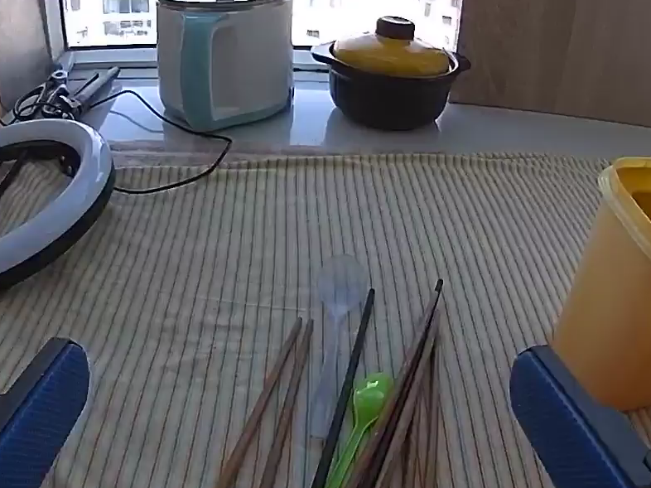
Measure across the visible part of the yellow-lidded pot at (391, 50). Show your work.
True size: about 11.9 cm
Edge pixels: (333, 46), (431, 46)
Size in pixels = 431 - 333 = 98 px
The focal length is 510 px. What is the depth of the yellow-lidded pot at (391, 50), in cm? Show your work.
Depth = focal length * true size / size in pixels = 510 * 11.9 / 98 = 61.9 cm
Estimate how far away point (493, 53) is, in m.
0.650
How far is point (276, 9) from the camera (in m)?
0.543
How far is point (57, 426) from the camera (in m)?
0.086
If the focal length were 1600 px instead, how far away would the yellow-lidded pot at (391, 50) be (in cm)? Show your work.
Depth = focal length * true size / size in pixels = 1600 * 11.9 / 98 = 194.3 cm
